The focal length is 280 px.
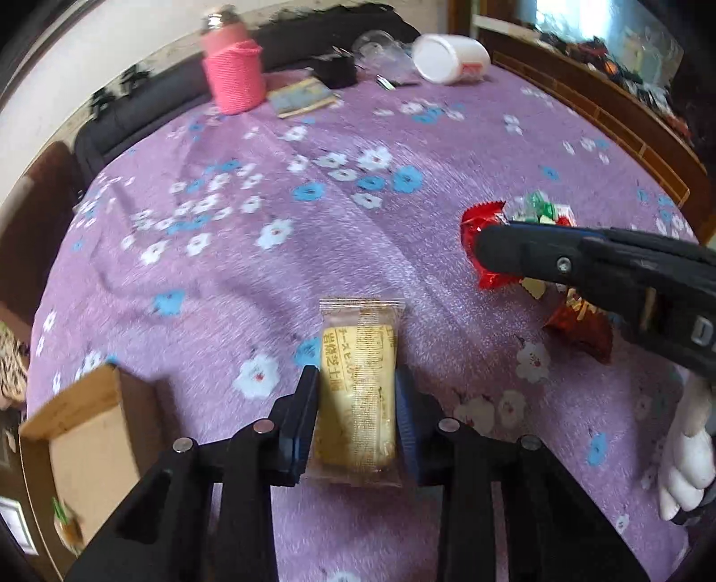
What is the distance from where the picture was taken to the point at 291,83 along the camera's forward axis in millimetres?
327

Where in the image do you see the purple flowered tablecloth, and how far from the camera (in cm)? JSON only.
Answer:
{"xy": [268, 278], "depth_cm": 16.0}

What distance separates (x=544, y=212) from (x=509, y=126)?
0.18 metres

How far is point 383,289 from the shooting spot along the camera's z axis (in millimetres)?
152

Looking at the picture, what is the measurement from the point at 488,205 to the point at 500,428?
0.345 feet

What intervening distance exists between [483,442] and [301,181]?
205 millimetres

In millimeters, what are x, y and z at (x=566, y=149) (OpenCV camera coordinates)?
(254, -182, 220)

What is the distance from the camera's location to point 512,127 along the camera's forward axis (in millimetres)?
241

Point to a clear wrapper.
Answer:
(359, 389)

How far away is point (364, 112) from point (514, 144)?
0.17 meters

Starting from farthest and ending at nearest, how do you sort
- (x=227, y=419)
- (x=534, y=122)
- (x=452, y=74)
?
(x=452, y=74)
(x=534, y=122)
(x=227, y=419)

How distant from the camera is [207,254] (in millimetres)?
175

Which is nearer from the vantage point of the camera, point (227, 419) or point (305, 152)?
point (227, 419)

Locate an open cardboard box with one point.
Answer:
[90,430]

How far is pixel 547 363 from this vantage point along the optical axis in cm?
12.5

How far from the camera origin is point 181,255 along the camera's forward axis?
0.18 m

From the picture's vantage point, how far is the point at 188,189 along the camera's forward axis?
0.23 meters

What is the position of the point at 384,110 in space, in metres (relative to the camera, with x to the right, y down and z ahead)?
(0.033, -0.220, 0.263)

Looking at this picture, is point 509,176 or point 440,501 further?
point 509,176

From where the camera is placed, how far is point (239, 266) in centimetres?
16.7
